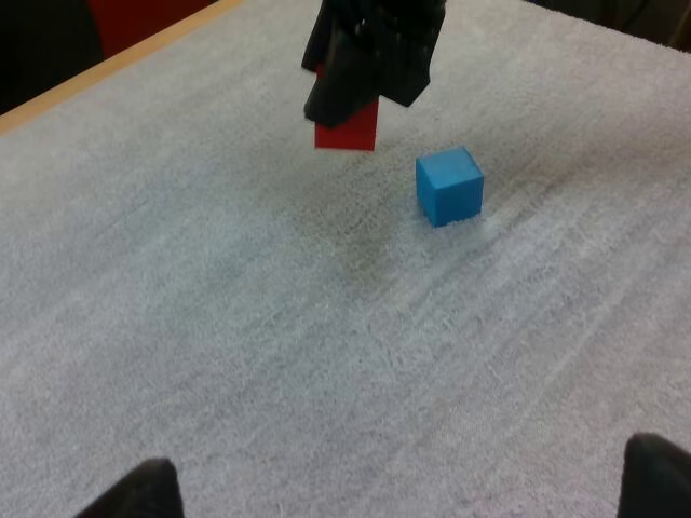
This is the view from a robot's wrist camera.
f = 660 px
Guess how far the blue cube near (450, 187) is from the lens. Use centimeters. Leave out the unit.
42.6
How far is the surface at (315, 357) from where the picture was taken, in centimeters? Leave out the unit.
40.0
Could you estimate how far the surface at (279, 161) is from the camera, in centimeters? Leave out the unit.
52.1
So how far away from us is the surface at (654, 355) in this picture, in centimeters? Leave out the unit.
37.7
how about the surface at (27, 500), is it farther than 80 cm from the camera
no
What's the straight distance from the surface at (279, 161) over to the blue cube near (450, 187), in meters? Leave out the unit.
0.158
